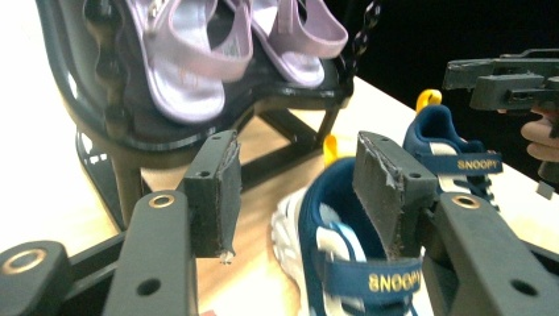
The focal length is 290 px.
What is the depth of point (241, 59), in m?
0.18
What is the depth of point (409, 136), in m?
0.34
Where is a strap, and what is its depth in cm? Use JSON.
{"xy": [480, 163], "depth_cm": 27.9}
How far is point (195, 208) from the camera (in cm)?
8.0
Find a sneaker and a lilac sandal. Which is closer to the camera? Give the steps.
Sneaker: pixel (455, 158), depth ≈ 28.3 cm
Lilac sandal: pixel (189, 67), depth ≈ 17.4 cm
Compare the depths: 17.4 < 28.3
Answer: lilac sandal
